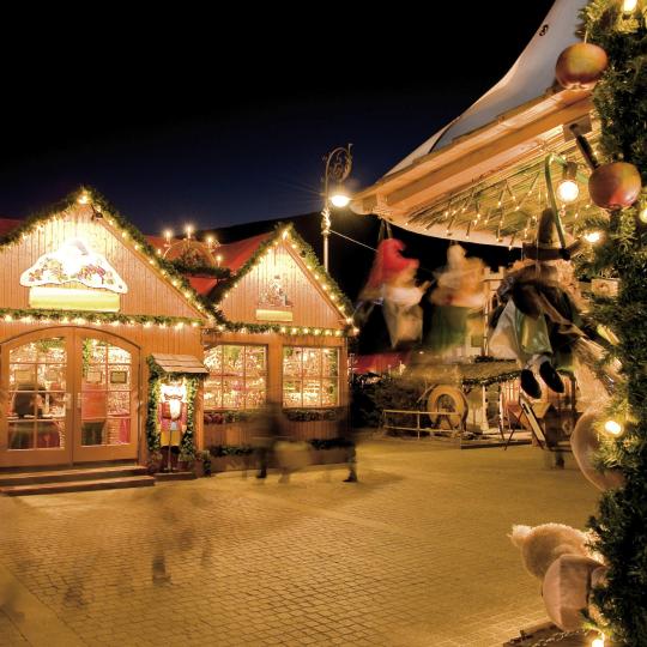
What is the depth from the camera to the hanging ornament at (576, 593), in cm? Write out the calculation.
Edge pixels: (572, 554), (572, 631)
Physical size across the line of sight ≈ 33.7 cm
Size in the image = 631 - 554 = 77 px
Focal length ≈ 730 px
Distance from the camera = focal length * physical size / size in the image = 730 * 33.7 / 77 = 319.5 cm
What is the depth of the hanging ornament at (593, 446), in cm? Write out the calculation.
Edge pixels: (585, 412), (607, 492)
Physical size across the line of sight ≈ 40.1 cm
Size in the image = sqrt((607 - 585)^2 + (492 - 412)^2) = 83 px
Distance from the camera = focal length * physical size / size in the image = 730 * 40.1 / 83 = 352.7 cm
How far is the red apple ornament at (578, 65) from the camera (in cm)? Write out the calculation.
Edge pixels: (555, 65), (607, 65)
Physical size across the line of sight ≈ 21.1 cm
Size in the image = 607 - 555 = 52 px
Distance from the camera = focal length * physical size / size in the image = 730 * 21.1 / 52 = 296.2 cm
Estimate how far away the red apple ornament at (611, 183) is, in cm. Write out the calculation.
Edge pixels: (588, 185), (641, 185)
Physical size across the line of sight ≈ 20.5 cm
Size in the image = 641 - 588 = 53 px
Distance from the camera = focal length * physical size / size in the image = 730 * 20.5 / 53 = 282.4 cm
